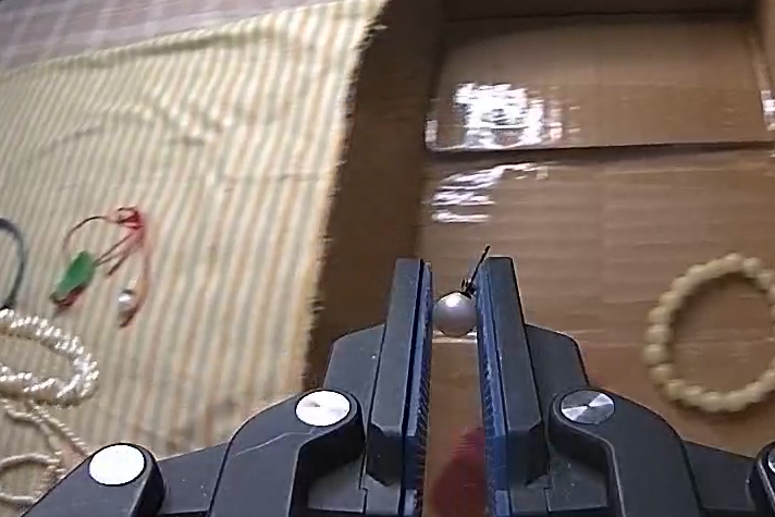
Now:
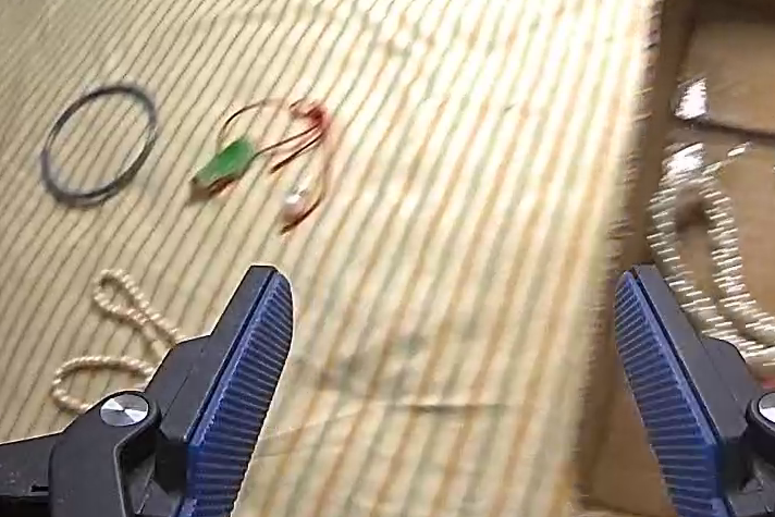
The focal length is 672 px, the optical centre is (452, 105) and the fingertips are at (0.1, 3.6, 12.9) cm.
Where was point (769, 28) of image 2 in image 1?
[529, 35]
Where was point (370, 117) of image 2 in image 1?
[177, 209]
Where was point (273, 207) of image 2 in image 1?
[113, 307]
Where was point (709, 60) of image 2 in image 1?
[462, 86]
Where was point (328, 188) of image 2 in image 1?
[149, 283]
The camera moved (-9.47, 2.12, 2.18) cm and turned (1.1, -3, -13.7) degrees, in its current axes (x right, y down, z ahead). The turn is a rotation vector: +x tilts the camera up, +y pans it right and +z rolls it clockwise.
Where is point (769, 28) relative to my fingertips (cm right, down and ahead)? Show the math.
Same point in image 1: (529, 35)
Lens distortion: too large to triangulate
Depth by eye ≈ 29.8 cm
Right of the camera ≈ 15.3 cm
Down from the camera ≈ -3.7 cm
From the fingertips = (right, down, depth) - fingertips = (15.3, -3.7, 29.8) - (0.1, 3.6, 12.9) = (15.2, -7.3, 16.9) cm
Between the fingers? no
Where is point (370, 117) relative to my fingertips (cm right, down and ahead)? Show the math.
Same point in image 1: (177, 209)
Lens distortion: too large to triangulate
Depth by eye ≈ 29.9 cm
Right of the camera = (x - centre x) · depth / focal length = (370 - 452) · 29.9 / 672 = -3.6 cm
Down from the camera = (y - centre y) · depth / focal length = (117 - 105) · 29.9 / 672 = 0.5 cm
From the fingertips = (right, down, depth) - fingertips = (-3.6, 0.5, 29.9) - (0.1, 3.6, 12.9) = (-3.7, -3.1, 17.0) cm
Between the fingers? no
